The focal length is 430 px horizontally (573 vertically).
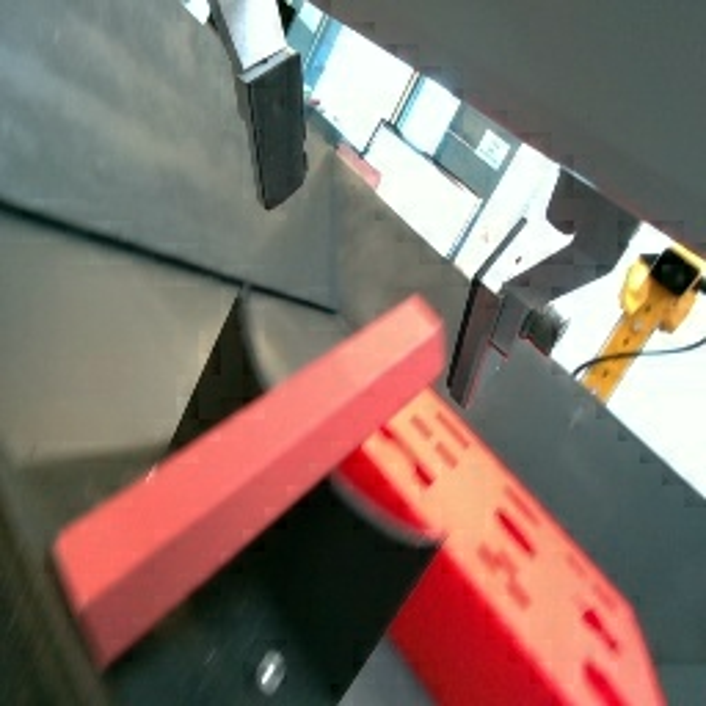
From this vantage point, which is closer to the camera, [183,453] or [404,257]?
[183,453]

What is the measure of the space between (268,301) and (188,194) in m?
0.125

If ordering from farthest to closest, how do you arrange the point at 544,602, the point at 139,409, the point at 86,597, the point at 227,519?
the point at 544,602, the point at 139,409, the point at 227,519, the point at 86,597

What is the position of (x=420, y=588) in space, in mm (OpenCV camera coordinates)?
(39, 91, 220)

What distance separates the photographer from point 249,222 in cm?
47.6

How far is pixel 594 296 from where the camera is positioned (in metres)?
1.924

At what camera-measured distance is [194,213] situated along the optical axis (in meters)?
0.402

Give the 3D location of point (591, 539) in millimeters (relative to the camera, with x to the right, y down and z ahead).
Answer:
(287, 163, 496)

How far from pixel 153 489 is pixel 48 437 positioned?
0.271 feet

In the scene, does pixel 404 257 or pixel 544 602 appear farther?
pixel 404 257

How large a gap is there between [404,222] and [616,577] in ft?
1.408

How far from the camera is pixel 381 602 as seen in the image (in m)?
0.162

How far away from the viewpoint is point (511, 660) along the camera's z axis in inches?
7.90

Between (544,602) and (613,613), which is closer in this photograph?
(544,602)

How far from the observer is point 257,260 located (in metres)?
0.482

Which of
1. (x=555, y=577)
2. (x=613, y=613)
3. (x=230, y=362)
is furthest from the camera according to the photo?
(x=613, y=613)

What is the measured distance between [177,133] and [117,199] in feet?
0.304

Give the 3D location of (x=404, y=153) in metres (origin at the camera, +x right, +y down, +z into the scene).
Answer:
(0.324, -0.824, 2.359)

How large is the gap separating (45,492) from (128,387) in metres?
0.082

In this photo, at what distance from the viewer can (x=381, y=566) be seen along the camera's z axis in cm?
16.2

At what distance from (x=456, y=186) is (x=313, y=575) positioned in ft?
7.298

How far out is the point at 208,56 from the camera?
44.7cm

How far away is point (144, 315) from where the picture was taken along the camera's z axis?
291 mm
